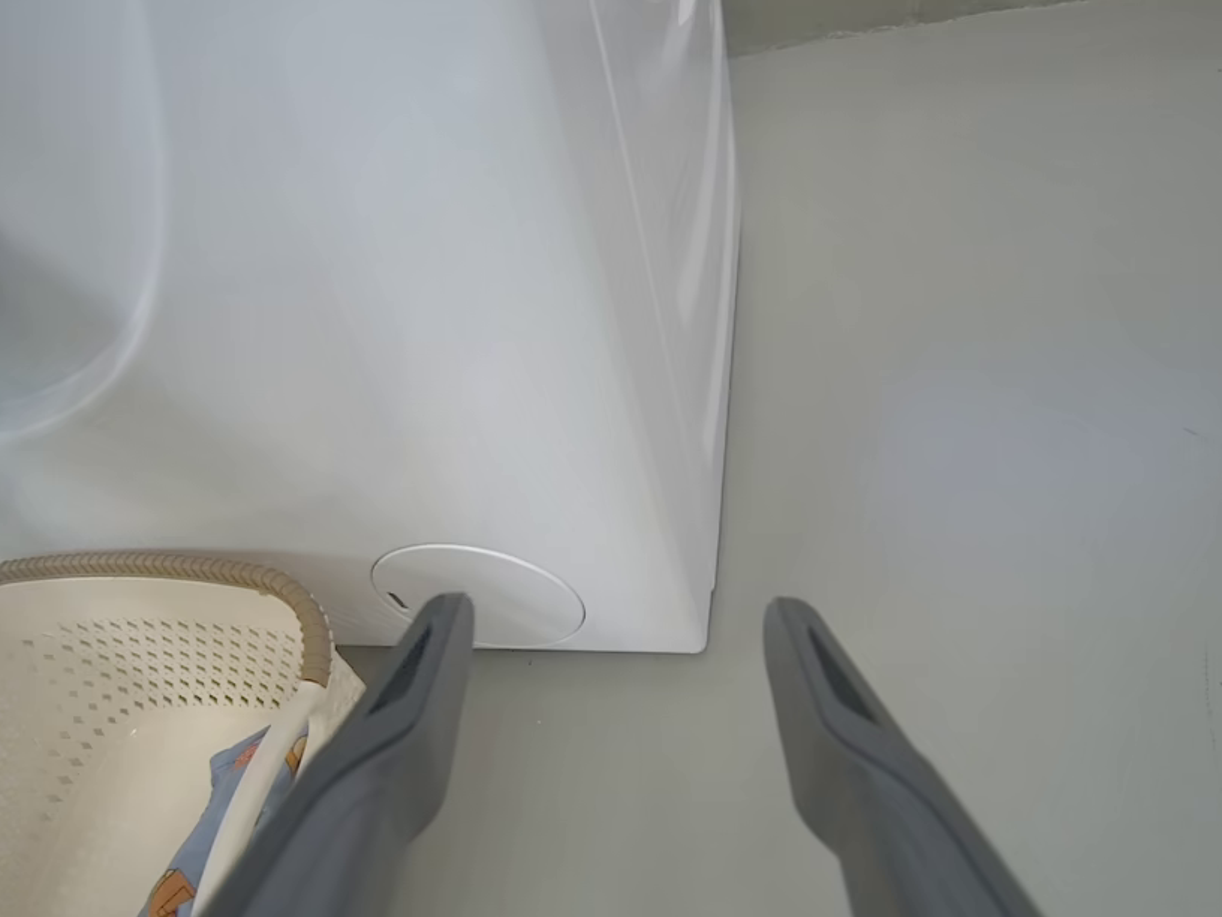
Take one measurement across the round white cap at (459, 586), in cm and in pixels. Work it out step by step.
True size ≈ 10.5 cm
Endpoints: (382, 556), (574, 632)
Size in the image = √((574 − 382)² + (632 − 556)²) = 206 px
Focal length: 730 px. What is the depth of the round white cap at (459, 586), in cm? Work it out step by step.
Depth = focal length × true size / size in the image = 730 × 10.5 / 206 = 37.2 cm
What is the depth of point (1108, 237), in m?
0.497
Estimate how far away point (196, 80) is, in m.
0.164
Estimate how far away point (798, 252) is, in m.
0.570
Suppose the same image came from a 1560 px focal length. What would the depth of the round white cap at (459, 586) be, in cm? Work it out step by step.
Depth = focal length × true size / size in the image = 1560 × 10.5 / 206 = 79.5 cm
